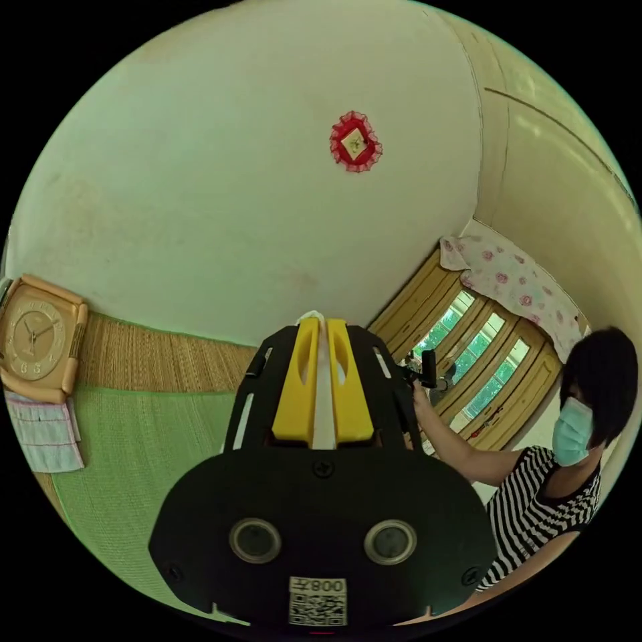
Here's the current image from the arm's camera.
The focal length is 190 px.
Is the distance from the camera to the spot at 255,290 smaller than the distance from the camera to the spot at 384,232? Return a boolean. True
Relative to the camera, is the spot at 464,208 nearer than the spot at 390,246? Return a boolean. False
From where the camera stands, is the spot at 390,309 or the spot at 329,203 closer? The spot at 329,203.
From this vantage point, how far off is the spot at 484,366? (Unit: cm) 158 centimeters.
